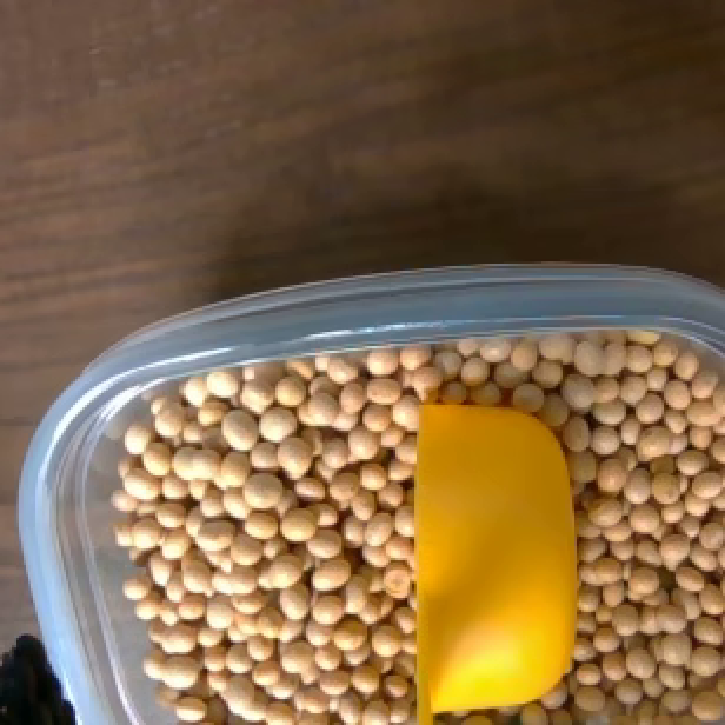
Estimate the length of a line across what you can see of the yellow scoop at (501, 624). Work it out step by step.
Real span ≈ 3.1 cm
Endpoints: (417, 624), (573, 624)
Apparent span = 573 − 417 = 156 px
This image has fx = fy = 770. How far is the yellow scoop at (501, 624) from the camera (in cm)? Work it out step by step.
Depth = focal length × real span / apparent span = 770 × 3.1 / 156 = 15.3 cm
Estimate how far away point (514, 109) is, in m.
0.194
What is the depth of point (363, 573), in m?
0.166
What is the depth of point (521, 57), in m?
0.191
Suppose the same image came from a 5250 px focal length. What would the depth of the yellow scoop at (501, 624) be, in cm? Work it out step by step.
Depth = focal length × real span / apparent span = 5250 × 3.1 / 156 = 104.3 cm
